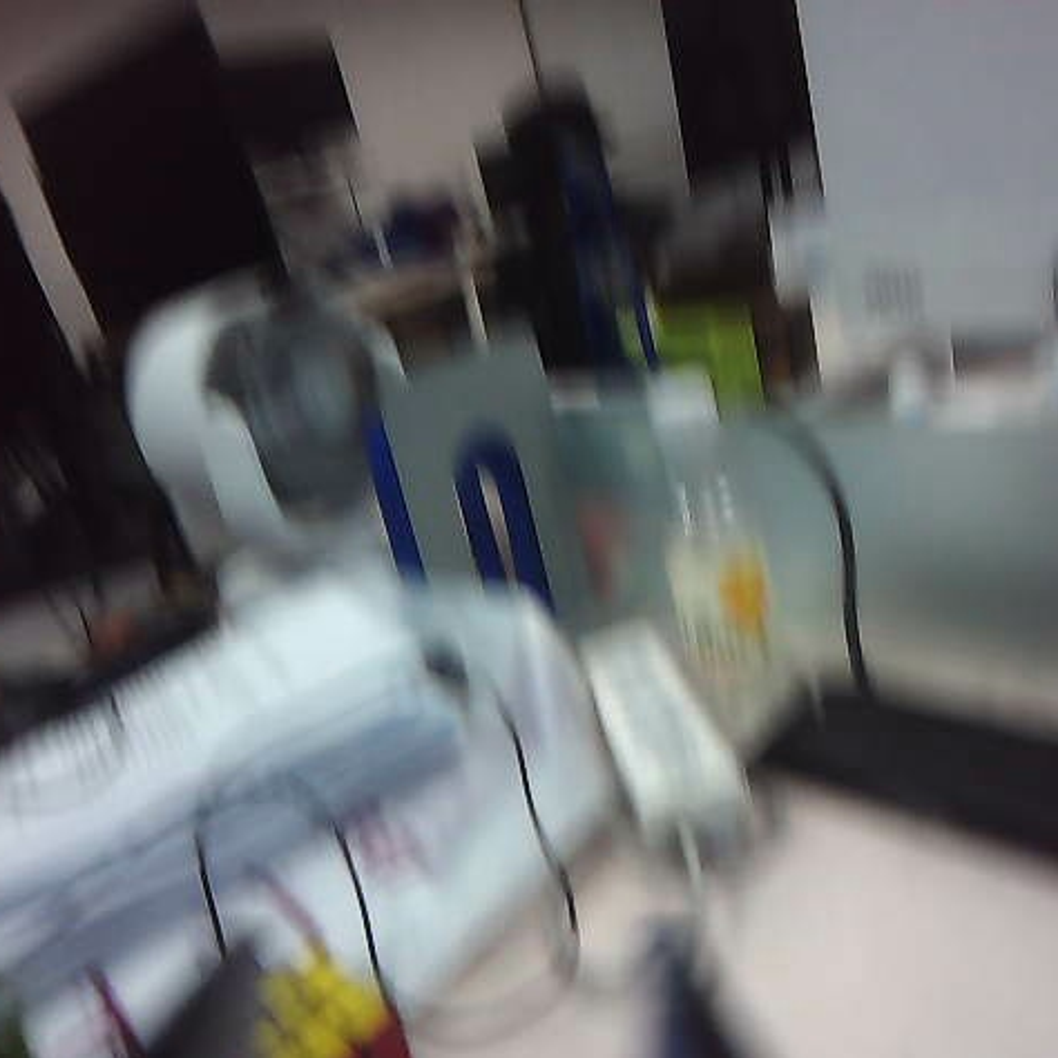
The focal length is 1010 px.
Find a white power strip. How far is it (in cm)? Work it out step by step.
Pixel: (681, 775)
Endpoints: (615, 756), (709, 720)
Apparent size = √((709 − 615)² + (756 − 720)²) = 101 px
Actual size ≈ 5.7 cm
Distance = focal length × actual size / apparent size = 1010 × 5.7 / 101 = 57.0 cm
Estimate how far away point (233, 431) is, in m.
0.836
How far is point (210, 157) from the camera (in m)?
1.445
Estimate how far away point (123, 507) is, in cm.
114.1
